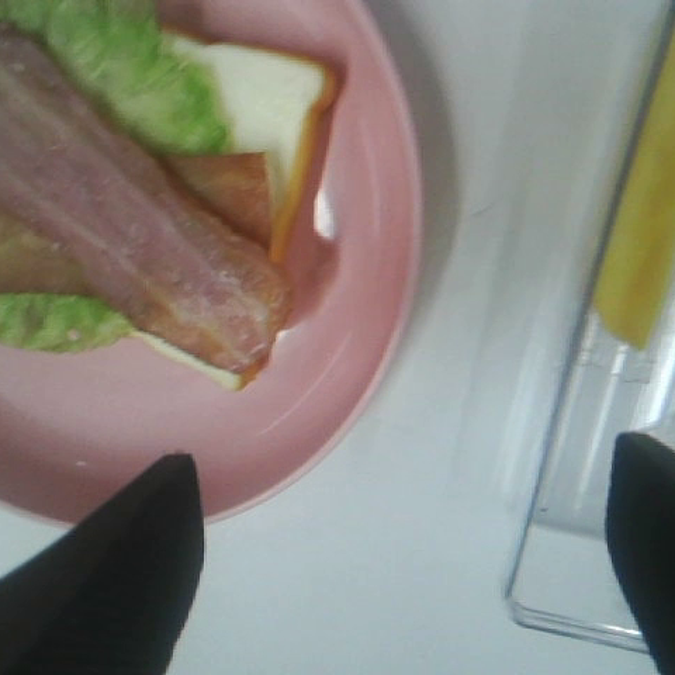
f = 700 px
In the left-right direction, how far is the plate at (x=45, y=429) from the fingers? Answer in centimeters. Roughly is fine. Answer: It's 13 centimeters to the left.
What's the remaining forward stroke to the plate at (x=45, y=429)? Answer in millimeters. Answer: 133 millimeters ahead.
